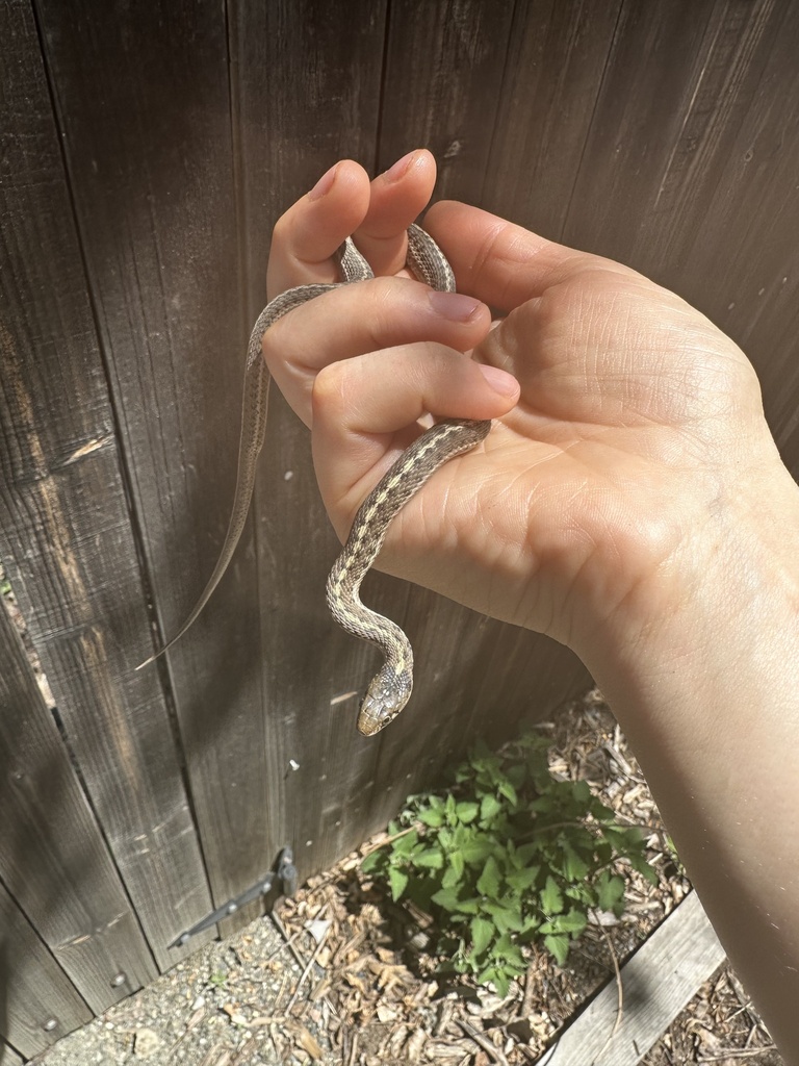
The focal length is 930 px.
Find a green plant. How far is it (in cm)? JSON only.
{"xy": [507, 861], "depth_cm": 94.7}
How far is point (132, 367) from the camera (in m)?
0.522
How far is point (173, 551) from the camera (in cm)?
62.5
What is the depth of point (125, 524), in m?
0.589
